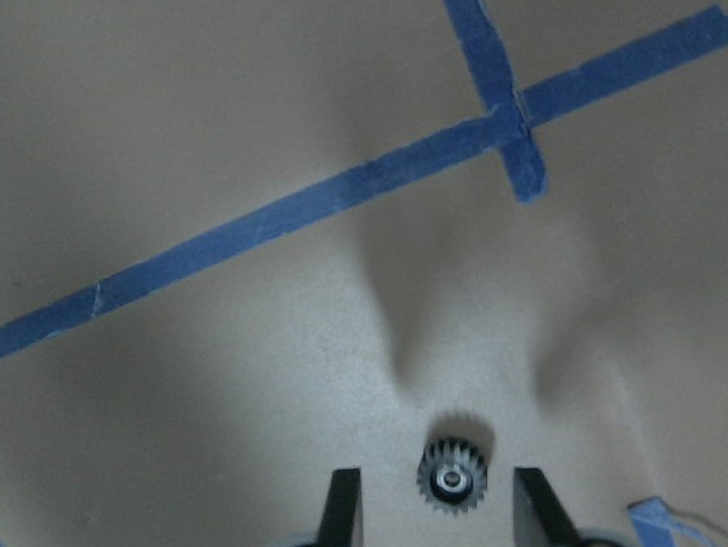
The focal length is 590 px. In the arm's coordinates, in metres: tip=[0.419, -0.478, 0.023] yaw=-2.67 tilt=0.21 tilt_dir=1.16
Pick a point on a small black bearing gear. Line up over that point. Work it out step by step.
Small black bearing gear: at (450, 480)
Where the gripper would land: (444, 450)
Error right in the picture ≈ 0.002 m
Error up in the picture ≈ -0.011 m
Picture right, in the arm's axes = (cos(yaw), sin(yaw)) = (cos(-2.67), sin(-2.67)) = (-0.891, -0.454)
Picture up, in the arm's axes = (-sin(yaw), cos(yaw)) = (0.454, -0.891)
Move = error right × picture right + error up × picture up = 0.002 × (-0.891, -0.454) + (-0.011) × (0.454, -0.891) = (-0.007, 0.009) m
New position = tip + move = (0.419, -0.478) + (-0.007, 0.009) = (0.412, -0.469) m
Length of the move = √((-0.007)² + 0.009²) = 0.011 m
Lined up already (within 0.02 m)? 0.011 < 0.02, so yes
